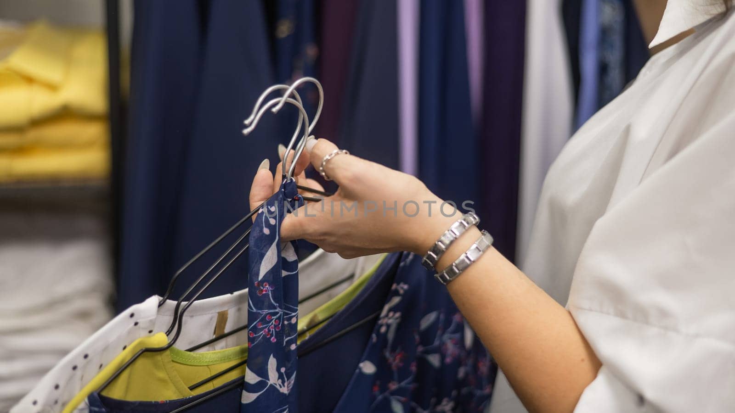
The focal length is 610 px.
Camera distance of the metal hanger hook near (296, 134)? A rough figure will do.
0.51 m
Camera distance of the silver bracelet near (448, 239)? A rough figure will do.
0.51 m
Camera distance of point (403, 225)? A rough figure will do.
0.51 m
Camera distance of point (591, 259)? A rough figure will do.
0.50 m
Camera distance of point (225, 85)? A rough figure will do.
0.77 m
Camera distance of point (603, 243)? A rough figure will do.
0.50 m
